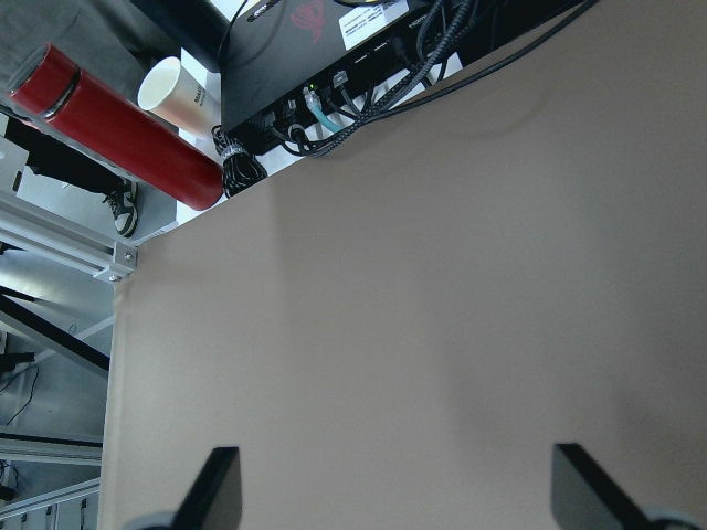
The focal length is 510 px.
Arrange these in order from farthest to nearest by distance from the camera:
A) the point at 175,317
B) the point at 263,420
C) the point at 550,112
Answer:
1. the point at 175,317
2. the point at 263,420
3. the point at 550,112

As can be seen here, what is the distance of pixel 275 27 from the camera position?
56.4 centimetres

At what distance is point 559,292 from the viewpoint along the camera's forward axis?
29.3cm

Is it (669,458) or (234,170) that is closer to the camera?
(669,458)

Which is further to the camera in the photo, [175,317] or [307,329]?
[175,317]

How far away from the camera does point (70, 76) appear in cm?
45.4

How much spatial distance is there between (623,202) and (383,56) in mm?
281

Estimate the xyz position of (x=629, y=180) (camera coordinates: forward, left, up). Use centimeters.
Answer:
(29.4, -15.7, 5.0)

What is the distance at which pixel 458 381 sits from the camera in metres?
0.31

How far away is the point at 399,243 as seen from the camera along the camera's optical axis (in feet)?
1.20

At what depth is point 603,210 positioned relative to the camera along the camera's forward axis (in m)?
0.29

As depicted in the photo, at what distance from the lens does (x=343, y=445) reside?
1.092 feet

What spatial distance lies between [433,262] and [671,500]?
181mm

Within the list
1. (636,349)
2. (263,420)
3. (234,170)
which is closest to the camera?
(636,349)

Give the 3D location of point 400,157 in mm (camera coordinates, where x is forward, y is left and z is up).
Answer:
(392, -35, 84)

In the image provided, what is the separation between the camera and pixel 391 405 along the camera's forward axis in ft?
1.06

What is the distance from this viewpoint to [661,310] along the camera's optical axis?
0.860ft

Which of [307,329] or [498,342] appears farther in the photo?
[307,329]

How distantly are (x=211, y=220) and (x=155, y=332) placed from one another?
0.379 ft

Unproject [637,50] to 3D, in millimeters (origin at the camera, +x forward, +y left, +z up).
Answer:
(318, -177, 136)

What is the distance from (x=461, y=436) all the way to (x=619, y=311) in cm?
11.0

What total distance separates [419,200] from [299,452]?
7.61 inches

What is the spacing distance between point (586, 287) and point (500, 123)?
13.3 cm
